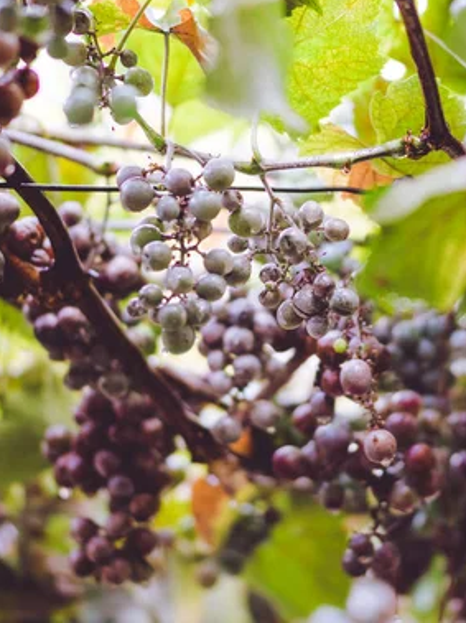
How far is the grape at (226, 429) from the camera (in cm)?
62.5
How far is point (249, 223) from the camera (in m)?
0.455
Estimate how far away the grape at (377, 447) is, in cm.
47.9
